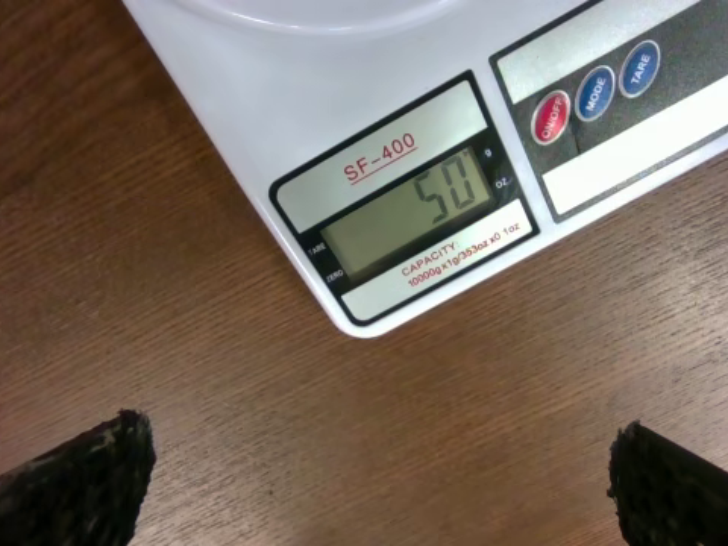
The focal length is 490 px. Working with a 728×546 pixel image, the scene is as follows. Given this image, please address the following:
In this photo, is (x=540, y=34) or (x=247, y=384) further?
(x=247, y=384)

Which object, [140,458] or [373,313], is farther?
[373,313]

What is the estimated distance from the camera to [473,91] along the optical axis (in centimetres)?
13.9

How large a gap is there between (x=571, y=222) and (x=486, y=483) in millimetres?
116

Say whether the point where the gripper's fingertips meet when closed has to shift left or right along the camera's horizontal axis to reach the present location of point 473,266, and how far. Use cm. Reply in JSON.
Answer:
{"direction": "right", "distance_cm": 3.2}

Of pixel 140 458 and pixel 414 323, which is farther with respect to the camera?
pixel 414 323

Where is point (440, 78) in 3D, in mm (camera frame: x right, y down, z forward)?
(22, -55, 137)

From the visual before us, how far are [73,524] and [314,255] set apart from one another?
9.4cm

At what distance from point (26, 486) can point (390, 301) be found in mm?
111

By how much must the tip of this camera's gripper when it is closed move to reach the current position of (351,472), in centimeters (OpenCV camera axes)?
(-0.9, 4.8, 10.7)

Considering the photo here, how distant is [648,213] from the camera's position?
172 mm

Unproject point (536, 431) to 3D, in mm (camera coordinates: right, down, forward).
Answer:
(70, 65, 197)

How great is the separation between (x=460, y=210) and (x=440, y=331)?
0.052 m

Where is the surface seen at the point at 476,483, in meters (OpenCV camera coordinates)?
(0.048, 0.088, 0.204)

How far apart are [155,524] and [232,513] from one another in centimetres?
3.2

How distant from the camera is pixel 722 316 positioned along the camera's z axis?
18.3 cm

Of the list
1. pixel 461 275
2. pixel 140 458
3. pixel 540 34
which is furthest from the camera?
pixel 461 275

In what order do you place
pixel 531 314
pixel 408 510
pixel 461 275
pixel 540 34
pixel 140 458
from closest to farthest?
pixel 140 458 < pixel 540 34 < pixel 461 275 < pixel 531 314 < pixel 408 510

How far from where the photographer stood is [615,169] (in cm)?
15.1

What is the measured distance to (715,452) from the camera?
7.90 inches

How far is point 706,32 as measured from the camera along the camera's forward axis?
0.447ft

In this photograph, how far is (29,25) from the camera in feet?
0.506

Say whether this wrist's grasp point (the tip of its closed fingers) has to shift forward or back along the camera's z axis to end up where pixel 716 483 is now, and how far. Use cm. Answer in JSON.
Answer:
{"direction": "back", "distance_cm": 2.7}

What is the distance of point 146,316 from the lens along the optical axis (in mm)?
182

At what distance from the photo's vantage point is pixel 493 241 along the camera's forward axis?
0.158 m

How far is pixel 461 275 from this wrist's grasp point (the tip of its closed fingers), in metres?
0.079

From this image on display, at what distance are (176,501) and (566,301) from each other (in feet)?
0.576
